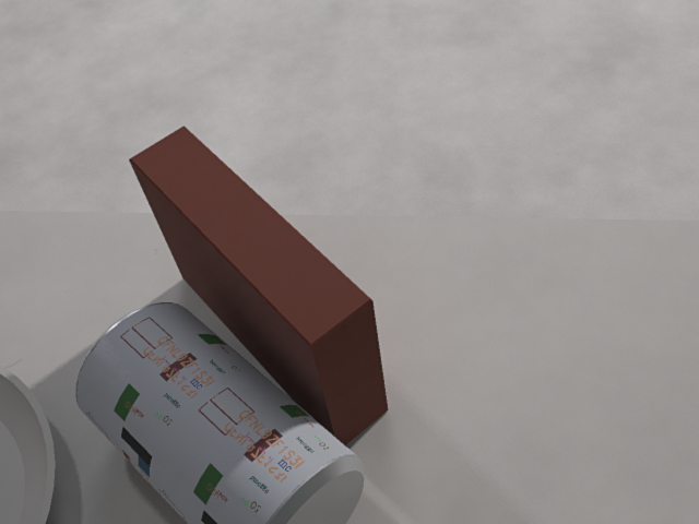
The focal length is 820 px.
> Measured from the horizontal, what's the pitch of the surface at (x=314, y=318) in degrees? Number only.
0
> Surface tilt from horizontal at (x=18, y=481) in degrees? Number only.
0
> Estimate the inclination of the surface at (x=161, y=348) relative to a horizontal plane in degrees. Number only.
10
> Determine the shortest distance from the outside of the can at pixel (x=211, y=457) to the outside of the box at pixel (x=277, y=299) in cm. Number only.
0.5
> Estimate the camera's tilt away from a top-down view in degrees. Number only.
37
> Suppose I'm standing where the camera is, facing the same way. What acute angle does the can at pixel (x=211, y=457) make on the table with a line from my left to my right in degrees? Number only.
44
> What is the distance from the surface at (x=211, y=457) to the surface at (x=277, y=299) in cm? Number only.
6.6
